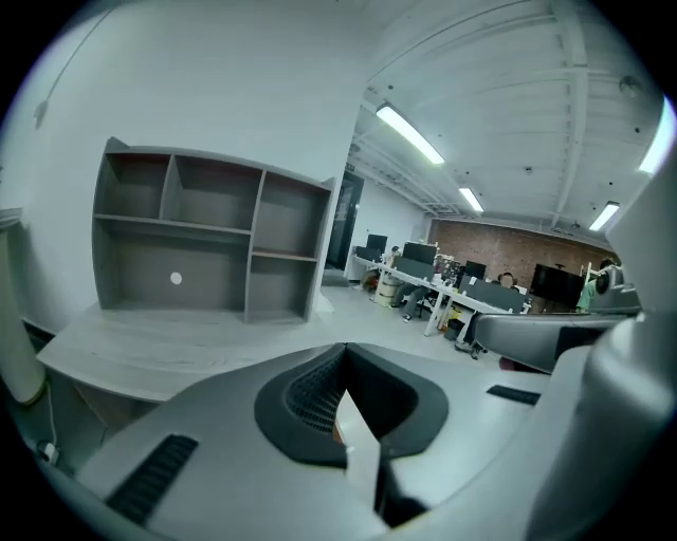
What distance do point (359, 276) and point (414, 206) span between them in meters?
2.836

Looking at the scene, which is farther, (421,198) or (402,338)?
(421,198)

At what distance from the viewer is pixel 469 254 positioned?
3.961 meters

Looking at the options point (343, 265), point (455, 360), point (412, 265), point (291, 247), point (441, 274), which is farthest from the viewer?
point (343, 265)

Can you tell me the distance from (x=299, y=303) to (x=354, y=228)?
3.403m

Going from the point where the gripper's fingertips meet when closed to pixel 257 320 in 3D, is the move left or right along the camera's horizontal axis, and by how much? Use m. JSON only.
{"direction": "left", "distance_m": 0.332}

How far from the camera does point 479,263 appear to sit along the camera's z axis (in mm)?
3720

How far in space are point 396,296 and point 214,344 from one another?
118.23 inches

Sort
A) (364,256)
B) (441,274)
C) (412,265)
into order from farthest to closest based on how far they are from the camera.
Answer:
(364,256) > (412,265) > (441,274)

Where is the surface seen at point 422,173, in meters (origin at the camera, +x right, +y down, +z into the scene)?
(1.766, -1.955, 2.864)

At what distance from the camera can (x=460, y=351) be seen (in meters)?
1.765

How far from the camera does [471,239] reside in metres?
3.908

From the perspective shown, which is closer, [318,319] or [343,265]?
[318,319]

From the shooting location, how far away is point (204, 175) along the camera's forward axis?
0.430m

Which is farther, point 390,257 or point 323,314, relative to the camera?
point 390,257

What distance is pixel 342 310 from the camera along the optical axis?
2.568 meters

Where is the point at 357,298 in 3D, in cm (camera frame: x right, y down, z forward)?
(37.4, 65.5, 319.8)

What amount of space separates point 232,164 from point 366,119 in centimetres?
228.6

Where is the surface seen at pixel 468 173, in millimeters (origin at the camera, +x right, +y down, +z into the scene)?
(2440, -1752, 2270)

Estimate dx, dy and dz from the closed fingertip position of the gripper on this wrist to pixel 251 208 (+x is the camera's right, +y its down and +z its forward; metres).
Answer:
(-0.344, -0.276, 0.441)

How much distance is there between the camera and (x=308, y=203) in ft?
2.155

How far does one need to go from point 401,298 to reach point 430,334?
92.7cm

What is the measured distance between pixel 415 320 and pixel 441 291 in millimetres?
867

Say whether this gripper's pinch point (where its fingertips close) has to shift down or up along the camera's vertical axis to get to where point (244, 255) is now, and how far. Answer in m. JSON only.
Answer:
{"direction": "up", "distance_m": 0.099}

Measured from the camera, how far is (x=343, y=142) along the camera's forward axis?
0.652 metres

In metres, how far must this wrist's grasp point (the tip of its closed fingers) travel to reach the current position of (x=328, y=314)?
1.156

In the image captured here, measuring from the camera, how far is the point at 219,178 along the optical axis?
0.460m
